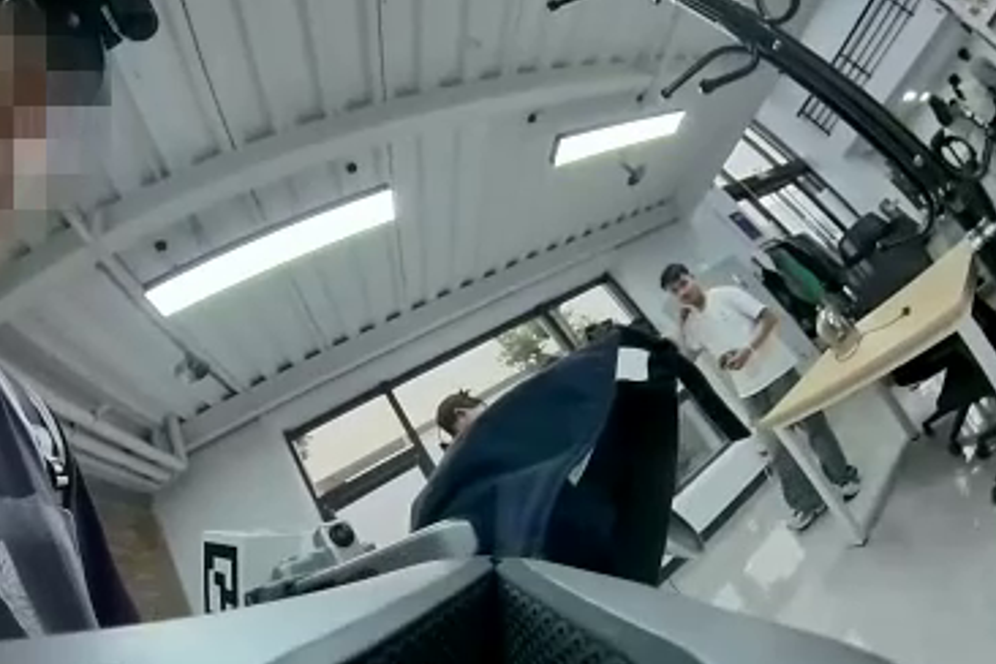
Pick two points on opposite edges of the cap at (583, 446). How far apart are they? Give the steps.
True size ≈ 12.0 cm
Edges: (470, 420), (677, 469)
Size in pixels = √((677 - 470)² + (469 - 420)²) = 213 px
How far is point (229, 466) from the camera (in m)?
3.073
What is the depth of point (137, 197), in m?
1.402
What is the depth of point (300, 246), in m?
1.840
